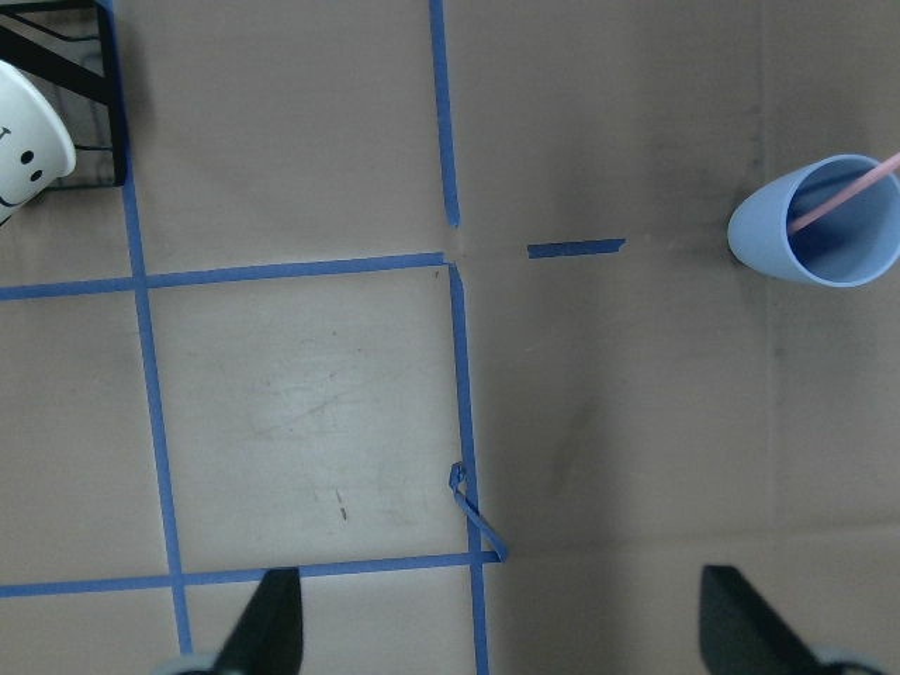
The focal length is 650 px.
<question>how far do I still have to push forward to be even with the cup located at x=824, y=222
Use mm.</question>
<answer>309</answer>
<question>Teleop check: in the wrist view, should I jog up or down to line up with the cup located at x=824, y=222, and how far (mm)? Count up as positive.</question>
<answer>108</answer>
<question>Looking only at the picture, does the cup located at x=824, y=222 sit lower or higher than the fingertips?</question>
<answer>higher</answer>
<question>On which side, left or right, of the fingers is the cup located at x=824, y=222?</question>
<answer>right</answer>
